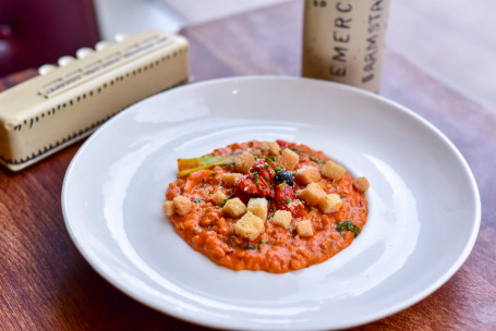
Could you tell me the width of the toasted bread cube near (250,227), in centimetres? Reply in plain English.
Edge to edge, the toasted bread cube near (250,227) spans 1.8 cm.
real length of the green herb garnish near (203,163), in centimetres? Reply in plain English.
The estimate for the length of the green herb garnish near (203,163) is 4.0 cm.
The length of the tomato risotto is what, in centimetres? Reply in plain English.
Lengthwise, the tomato risotto comes in at around 13.4 cm.
